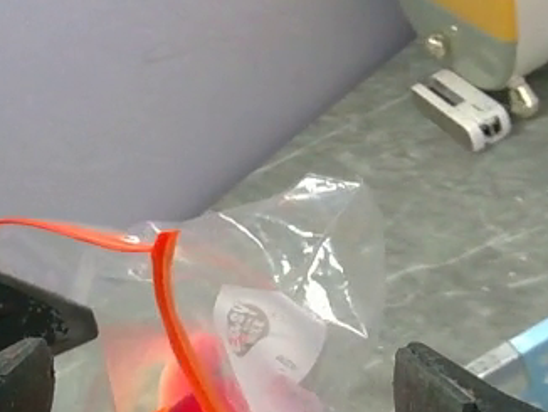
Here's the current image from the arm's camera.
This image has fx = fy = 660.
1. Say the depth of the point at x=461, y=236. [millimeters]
511
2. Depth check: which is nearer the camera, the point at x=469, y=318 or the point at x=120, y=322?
point at x=120, y=322
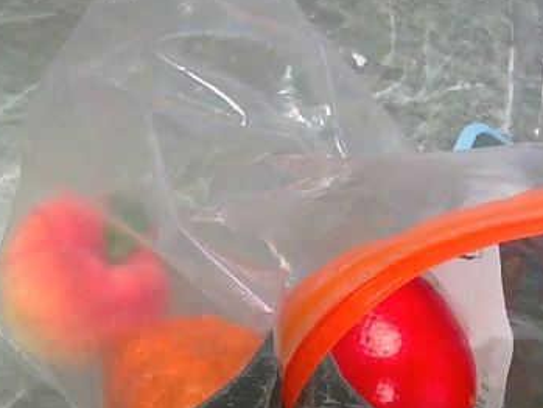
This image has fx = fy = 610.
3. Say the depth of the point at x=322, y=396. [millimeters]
108
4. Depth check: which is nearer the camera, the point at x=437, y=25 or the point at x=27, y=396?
point at x=27, y=396
